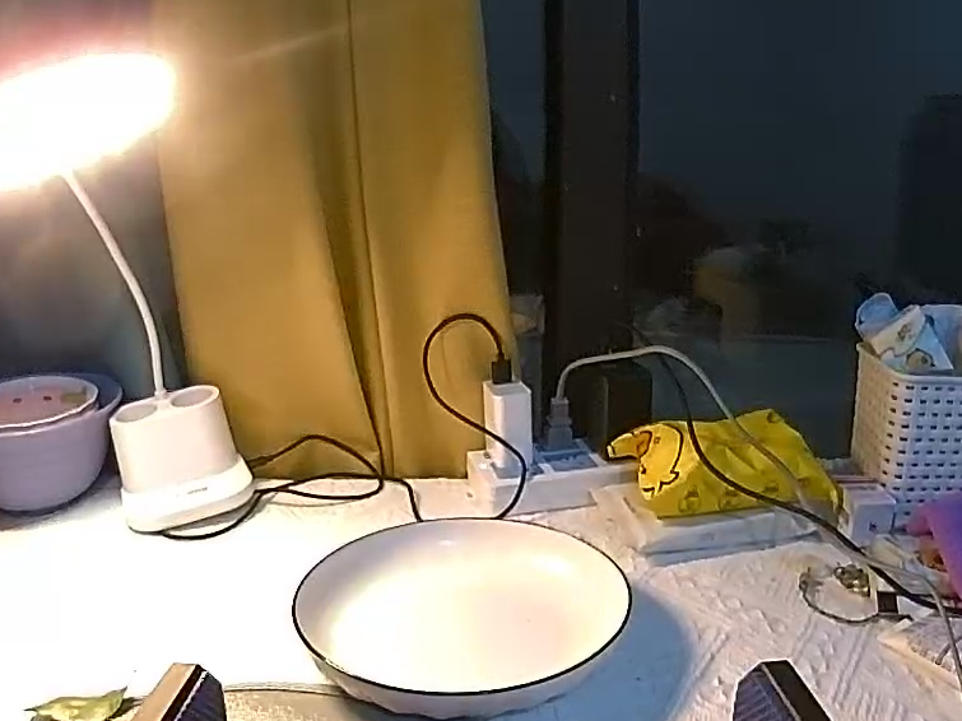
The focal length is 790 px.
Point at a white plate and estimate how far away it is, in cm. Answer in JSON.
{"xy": [428, 615], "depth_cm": 43.3}
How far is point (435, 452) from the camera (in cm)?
63.2
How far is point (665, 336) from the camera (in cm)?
67.6
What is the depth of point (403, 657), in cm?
39.8
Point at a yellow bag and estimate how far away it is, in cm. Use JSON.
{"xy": [677, 483], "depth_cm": 49.1}
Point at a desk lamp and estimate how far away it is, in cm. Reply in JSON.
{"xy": [32, 126], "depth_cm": 38.1}
